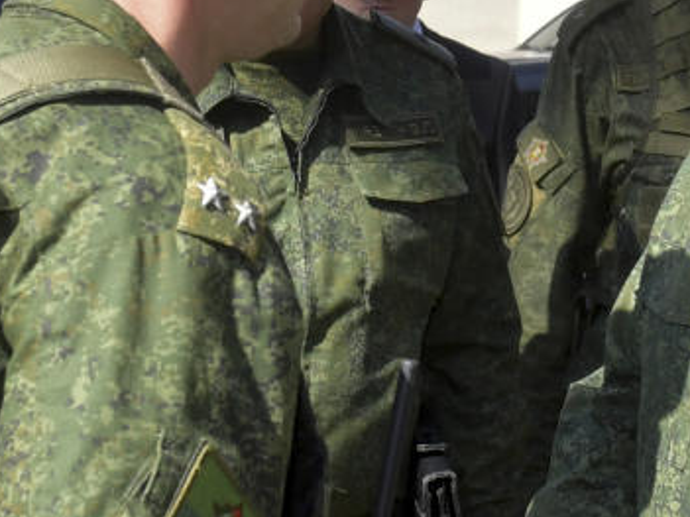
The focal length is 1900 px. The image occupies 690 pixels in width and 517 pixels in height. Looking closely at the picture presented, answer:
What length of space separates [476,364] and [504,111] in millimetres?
1894

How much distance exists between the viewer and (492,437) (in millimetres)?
3564

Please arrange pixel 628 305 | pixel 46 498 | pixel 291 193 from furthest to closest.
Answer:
pixel 291 193 → pixel 628 305 → pixel 46 498

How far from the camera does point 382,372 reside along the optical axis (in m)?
3.33

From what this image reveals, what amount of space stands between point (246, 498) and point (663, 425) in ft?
2.82

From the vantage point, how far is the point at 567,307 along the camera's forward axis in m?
3.99

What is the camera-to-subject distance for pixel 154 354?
1.54 m

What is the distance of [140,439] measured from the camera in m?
1.52

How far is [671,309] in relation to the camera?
235 centimetres

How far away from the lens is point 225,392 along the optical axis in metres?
1.58

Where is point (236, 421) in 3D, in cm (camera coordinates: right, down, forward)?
(-9, 13, 159)

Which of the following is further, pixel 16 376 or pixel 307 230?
pixel 307 230

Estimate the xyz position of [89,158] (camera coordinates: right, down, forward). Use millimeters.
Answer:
(-213, -84, 1630)

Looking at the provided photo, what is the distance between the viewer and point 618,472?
2.47 meters

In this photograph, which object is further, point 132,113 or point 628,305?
point 628,305

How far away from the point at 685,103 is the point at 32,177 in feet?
8.30

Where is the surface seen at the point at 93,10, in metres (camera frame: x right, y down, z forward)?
(-0.23, -0.23, 1.79)

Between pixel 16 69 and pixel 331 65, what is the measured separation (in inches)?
70.0

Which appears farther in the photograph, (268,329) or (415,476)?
(415,476)

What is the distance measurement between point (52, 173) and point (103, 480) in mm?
272

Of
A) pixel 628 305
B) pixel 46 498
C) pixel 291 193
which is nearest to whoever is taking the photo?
pixel 46 498

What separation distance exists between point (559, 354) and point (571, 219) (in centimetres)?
29

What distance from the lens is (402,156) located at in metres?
3.44
